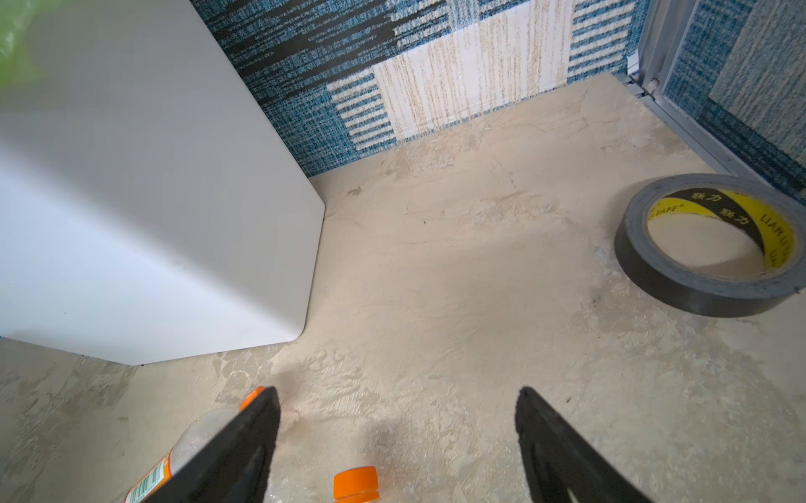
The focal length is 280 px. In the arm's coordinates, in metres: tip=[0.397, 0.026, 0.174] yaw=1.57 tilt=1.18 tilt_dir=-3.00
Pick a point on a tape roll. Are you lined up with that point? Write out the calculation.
Tape roll: pixel (734, 200)
Spot straight below the gripper: (466, 456)
Offset right in the picture ≈ 0.235 m
Offset up in the picture ≈ 0.144 m
Picture right, in the arm's axes = (cos(yaw), sin(yaw)) = (cos(1.57), sin(1.57)) = (0.001, 1.000)
Picture up, in the arm's axes = (-sin(yaw), cos(yaw)) = (-1.000, 0.001)
Move = offset right × picture right + offset up × picture up = 0.235 × (0.001, 1.000) + 0.144 × (-1.000, 0.001) = (-0.144, 0.235) m
Goal = tip + move = (0.397, 0.026) + (-0.144, 0.235) = (0.253, 0.261) m
Length of the move = √((-0.144)² + 0.235²) = 0.276 m
Lined up (within 0.02 m)? 0.276 ≥ 0.02, so no
